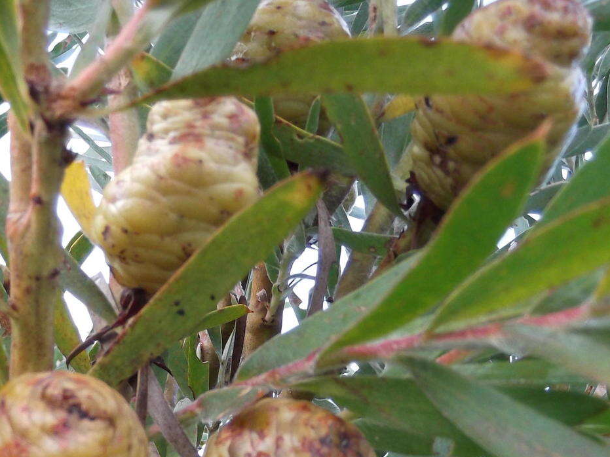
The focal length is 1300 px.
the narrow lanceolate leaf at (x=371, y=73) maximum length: 6.2 centimetres.
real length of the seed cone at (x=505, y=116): 5.0 centimetres.
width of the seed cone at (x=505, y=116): 3.1 centimetres.
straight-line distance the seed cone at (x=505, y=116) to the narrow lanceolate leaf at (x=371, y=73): 6.9 centimetres.
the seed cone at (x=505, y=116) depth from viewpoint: 26.0 centimetres.
